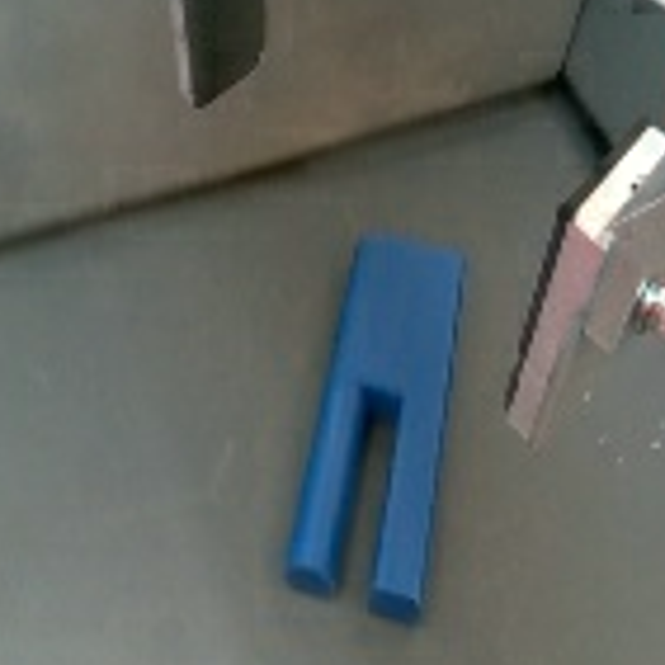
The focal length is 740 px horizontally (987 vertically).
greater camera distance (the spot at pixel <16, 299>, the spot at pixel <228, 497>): The spot at pixel <16, 299>.
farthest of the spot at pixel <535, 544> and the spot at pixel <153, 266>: The spot at pixel <153, 266>.
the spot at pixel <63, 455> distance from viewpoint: 233 millimetres.
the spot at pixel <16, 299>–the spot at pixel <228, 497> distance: 101 millimetres.
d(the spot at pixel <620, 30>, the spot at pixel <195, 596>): 237 millimetres.
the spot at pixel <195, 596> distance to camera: 212 millimetres.
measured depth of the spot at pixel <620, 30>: 307 millimetres.
